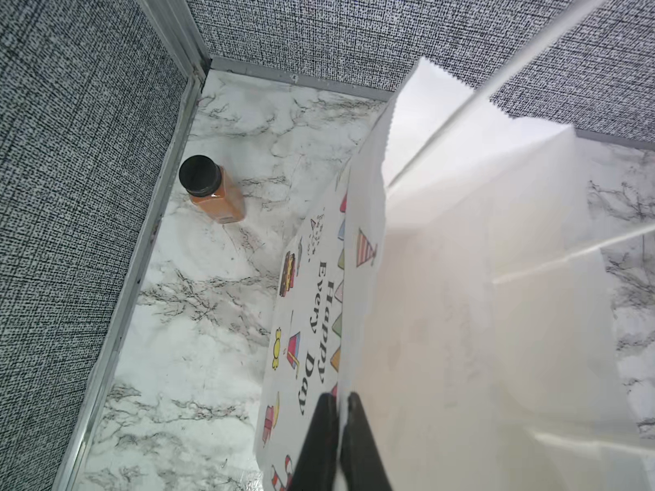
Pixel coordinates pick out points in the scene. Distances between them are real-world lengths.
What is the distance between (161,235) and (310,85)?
0.332m

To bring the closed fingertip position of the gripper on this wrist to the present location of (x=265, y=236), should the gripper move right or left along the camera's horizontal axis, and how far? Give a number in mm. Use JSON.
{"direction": "left", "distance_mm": 92}

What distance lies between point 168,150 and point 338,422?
54.0cm

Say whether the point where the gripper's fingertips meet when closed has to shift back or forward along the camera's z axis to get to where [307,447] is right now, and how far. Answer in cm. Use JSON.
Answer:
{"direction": "back", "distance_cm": 2.6}

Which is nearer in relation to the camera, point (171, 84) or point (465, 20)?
point (465, 20)

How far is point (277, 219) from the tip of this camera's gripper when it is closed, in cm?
33.5

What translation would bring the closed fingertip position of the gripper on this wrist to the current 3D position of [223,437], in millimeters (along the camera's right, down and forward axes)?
(-135, 178, 255)

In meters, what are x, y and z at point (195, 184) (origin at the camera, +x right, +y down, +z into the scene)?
(-0.146, -0.063, 0.308)

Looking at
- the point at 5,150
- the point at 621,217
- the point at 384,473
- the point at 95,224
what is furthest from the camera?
the point at 621,217

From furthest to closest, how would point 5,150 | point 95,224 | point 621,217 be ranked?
point 621,217 > point 95,224 > point 5,150

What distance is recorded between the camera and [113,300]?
0.436 metres

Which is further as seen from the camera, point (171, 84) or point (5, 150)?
point (171, 84)

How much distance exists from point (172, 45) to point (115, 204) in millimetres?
256

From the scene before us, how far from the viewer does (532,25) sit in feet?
1.154

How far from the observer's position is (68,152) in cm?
33.4

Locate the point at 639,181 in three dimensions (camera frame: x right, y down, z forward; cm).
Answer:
(48.9, -9.4, 42.3)

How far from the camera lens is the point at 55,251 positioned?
0.338 metres

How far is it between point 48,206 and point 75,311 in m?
0.140

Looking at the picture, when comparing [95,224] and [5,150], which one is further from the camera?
[95,224]

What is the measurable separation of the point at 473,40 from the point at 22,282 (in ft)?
2.059

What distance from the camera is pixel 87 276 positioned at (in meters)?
0.387

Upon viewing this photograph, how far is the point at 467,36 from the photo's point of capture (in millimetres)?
380

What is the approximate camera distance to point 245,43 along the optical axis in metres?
0.461

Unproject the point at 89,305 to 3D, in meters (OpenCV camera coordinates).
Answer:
(-0.340, 0.080, 0.397)

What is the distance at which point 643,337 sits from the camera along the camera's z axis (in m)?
0.376

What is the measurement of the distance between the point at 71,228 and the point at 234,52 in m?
0.357

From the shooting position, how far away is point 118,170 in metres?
0.407
